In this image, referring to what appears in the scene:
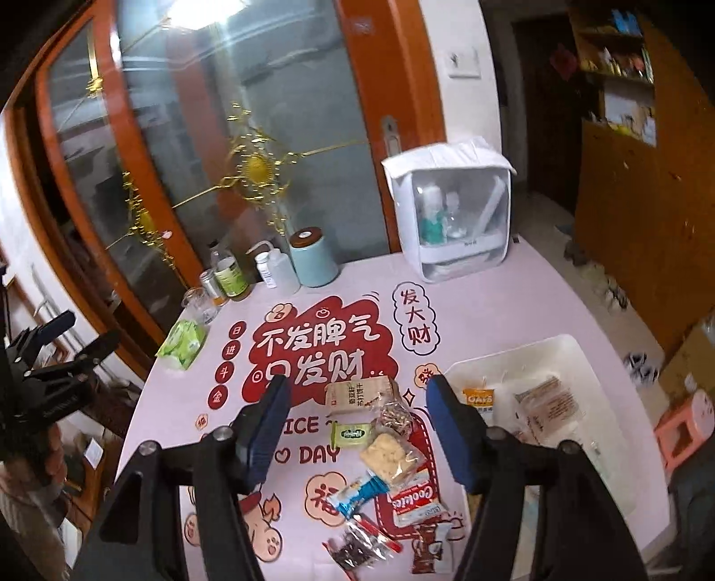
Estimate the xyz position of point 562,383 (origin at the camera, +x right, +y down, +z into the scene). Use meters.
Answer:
(0.330, 0.122, 0.338)

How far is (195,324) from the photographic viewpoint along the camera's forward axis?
645mm

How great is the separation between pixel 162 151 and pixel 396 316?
0.78 meters

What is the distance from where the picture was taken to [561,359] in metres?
0.37

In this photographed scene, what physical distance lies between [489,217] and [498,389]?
0.37m

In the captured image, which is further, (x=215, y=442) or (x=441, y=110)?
(x=441, y=110)

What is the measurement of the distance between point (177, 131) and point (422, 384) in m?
0.85

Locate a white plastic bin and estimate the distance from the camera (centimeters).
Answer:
(559,347), 35.9 centimeters

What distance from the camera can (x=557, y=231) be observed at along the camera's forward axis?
1.90 meters

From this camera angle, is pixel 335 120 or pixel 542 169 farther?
pixel 542 169

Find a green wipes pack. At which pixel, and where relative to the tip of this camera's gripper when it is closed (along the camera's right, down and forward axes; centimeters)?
(183, 344), offset (-46.3, 6.1, 48.5)

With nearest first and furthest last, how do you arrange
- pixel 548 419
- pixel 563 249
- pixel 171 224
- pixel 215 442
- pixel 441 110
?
pixel 215 442 < pixel 548 419 < pixel 441 110 < pixel 171 224 < pixel 563 249

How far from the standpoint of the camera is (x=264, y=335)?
62.9 centimetres

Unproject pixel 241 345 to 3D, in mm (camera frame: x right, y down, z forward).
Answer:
(-283, 92, 620)

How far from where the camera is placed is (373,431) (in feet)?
1.26

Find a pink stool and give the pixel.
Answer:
(684, 429)

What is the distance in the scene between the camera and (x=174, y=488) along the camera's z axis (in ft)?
0.19

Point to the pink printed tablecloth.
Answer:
(469, 313)

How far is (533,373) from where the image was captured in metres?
0.39

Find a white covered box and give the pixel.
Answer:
(452, 215)

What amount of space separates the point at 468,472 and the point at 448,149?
568mm

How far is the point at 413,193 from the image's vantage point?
482mm

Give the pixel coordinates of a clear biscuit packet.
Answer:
(391, 456)
